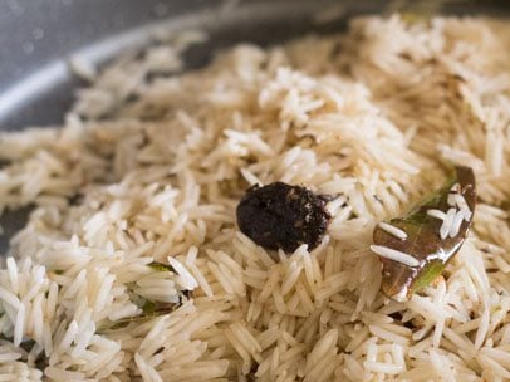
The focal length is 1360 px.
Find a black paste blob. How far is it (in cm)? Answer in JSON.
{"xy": [283, 216], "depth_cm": 25.0}
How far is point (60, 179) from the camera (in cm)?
28.6
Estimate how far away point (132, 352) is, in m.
0.249
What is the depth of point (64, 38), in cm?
31.8
